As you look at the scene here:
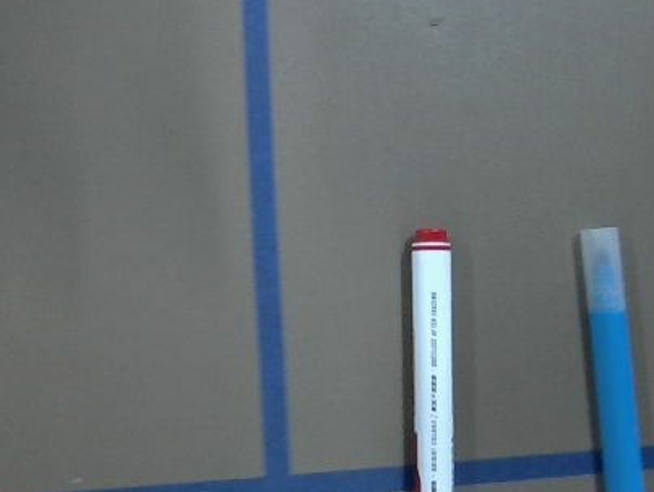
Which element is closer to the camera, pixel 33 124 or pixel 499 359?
pixel 33 124

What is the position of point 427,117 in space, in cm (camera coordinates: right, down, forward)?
(4.2, -5.4, 31.3)

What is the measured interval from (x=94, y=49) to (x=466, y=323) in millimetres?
184

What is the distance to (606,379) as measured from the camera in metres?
0.310

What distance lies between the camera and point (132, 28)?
0.296 m

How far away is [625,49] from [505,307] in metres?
0.128

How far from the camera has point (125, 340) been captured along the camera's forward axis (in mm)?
292

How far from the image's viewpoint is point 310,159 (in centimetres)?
30.5

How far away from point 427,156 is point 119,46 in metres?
0.131

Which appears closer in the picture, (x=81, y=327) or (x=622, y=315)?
(x=81, y=327)

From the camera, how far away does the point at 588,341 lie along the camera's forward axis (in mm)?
320

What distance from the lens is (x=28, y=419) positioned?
0.286 metres

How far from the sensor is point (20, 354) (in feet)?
0.940

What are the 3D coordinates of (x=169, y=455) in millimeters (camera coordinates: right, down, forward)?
(-60, 79, 293)

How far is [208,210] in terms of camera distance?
0.298 metres

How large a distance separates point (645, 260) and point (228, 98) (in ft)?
0.632

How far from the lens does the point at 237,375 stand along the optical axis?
0.298m

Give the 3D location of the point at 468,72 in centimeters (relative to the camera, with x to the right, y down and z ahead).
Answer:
(6.0, -7.4, 31.7)

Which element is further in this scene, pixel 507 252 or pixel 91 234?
pixel 507 252

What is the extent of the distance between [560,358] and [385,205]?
0.100 m

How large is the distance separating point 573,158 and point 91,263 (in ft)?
0.669
